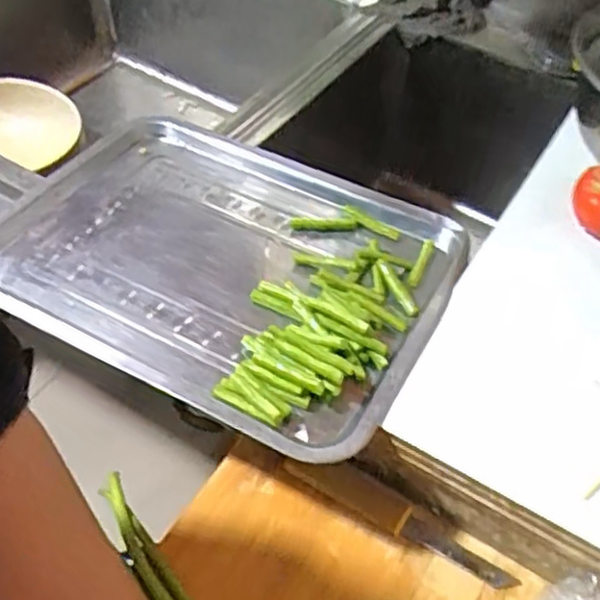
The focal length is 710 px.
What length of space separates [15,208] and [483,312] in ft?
1.27

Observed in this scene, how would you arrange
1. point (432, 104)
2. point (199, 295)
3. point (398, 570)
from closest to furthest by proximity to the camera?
point (398, 570) → point (199, 295) → point (432, 104)

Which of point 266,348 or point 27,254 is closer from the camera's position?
point 266,348

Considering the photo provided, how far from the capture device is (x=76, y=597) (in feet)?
1.10

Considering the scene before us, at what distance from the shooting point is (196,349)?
507 millimetres

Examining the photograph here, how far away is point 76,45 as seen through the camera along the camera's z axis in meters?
1.12

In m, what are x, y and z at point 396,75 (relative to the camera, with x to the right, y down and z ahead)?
(0.129, -0.298, 0.948)

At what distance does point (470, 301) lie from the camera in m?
0.52

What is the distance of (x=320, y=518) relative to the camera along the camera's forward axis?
498 mm

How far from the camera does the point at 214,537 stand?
49.2 centimetres

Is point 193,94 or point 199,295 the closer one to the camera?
point 199,295

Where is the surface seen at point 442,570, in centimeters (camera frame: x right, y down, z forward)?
(9.8, 18.6, 47.7)

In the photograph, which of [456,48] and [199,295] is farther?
[456,48]

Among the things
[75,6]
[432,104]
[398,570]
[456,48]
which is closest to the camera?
[398,570]

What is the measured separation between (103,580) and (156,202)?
13.94 inches

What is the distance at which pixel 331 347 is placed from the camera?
0.48 meters

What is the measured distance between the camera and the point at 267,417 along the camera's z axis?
1.492 feet

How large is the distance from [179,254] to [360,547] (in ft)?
0.87

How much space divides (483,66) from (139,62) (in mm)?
556

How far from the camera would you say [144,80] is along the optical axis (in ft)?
3.70

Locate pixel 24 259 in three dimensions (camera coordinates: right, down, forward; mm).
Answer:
(-211, -31, 556)

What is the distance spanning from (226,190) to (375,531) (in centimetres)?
31.5

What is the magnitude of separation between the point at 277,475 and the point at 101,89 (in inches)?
32.63
